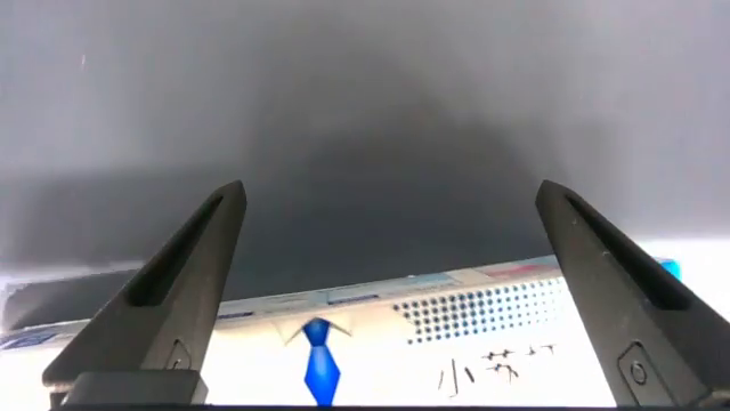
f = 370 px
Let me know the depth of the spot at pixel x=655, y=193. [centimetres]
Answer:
17.6 cm.
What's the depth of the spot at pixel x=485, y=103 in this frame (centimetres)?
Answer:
16.5 cm.
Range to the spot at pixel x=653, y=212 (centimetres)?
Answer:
17.7 cm.
